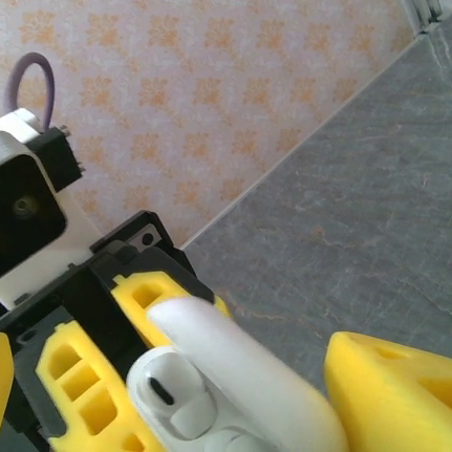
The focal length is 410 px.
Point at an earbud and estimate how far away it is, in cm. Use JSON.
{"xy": [173, 389], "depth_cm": 10.2}
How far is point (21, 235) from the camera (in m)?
0.15
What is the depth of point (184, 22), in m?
0.65
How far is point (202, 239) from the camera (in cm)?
70.2
